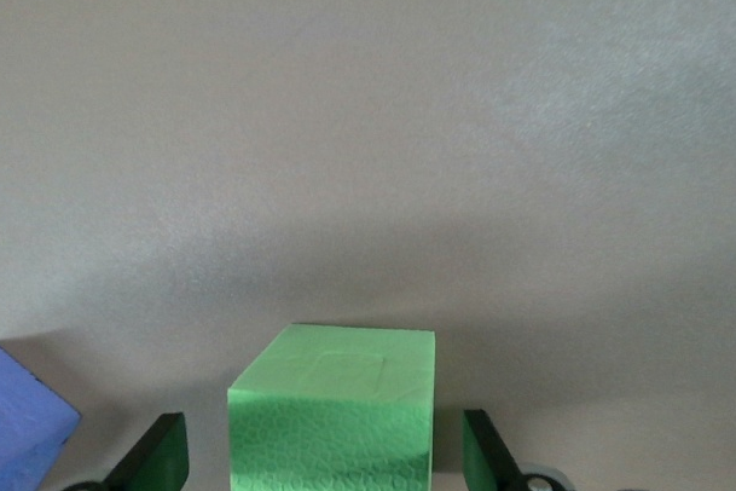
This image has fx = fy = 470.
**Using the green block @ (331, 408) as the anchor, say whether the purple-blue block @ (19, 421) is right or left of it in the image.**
left

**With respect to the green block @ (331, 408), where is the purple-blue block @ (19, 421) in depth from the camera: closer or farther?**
farther

